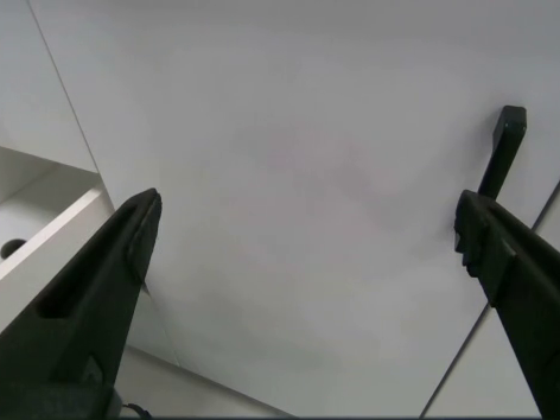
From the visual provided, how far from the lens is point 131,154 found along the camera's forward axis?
37.0 centimetres

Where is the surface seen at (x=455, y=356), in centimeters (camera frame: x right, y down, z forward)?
(16.2, 13.6, 35.6)

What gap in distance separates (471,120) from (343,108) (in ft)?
0.254

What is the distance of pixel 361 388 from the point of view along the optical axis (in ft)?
1.500

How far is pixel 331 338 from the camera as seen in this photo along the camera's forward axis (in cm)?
41.8

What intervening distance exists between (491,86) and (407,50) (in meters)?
0.050

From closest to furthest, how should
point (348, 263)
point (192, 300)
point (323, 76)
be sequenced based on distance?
point (323, 76) < point (348, 263) < point (192, 300)

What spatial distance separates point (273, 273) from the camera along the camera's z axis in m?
0.388

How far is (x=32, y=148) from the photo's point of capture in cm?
45.9

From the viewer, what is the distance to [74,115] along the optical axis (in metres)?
0.378

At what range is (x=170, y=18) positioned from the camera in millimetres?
264

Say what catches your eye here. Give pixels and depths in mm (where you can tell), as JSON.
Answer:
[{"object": "door handle", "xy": [504, 147], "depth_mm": 206}, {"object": "drawer", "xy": [13, 282]}]

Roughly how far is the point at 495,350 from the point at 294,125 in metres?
0.255

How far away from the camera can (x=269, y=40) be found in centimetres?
24.4

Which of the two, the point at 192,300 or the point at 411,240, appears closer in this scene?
the point at 411,240

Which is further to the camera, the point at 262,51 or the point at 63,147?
the point at 63,147

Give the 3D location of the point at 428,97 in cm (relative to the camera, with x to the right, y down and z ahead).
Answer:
(8.7, -6.6, 22.6)

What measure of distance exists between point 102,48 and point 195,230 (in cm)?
18.4
